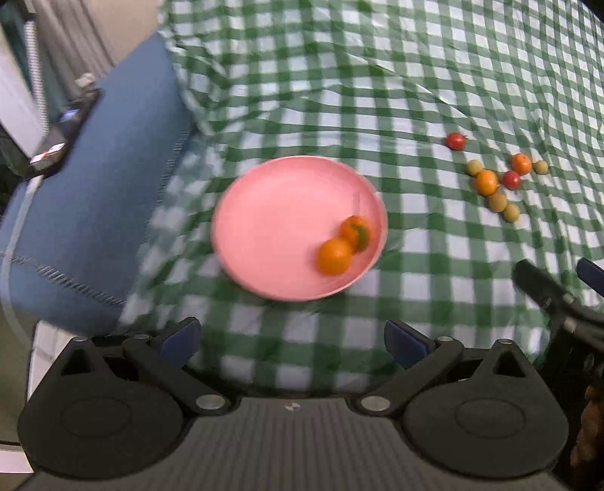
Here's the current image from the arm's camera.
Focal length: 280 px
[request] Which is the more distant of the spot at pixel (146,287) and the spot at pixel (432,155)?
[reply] spot at pixel (432,155)
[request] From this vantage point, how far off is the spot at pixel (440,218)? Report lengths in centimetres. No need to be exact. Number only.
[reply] 32
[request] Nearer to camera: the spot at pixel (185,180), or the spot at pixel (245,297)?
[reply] spot at pixel (245,297)
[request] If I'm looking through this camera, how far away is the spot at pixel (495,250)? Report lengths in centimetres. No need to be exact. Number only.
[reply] 29
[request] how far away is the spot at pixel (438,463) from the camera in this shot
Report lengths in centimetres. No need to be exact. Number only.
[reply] 4
